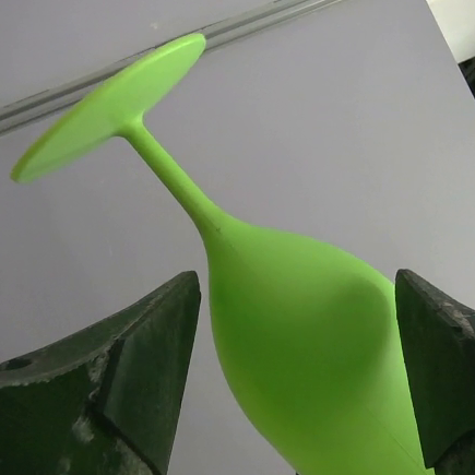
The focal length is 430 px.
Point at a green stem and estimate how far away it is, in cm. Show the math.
Position in the image: (205, 214)
Edges: (126, 127), (217, 228)
Size in pixels = √((217 - 126)² + (228 - 127)²) = 136 px
True size ≈ 4.5 cm
Distance from the camera = focal length × true size / size in pixels = 430 × 4.5 / 136 = 14.2 cm
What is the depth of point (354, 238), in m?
0.745
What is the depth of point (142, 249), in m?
0.717
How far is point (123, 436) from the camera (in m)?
0.085
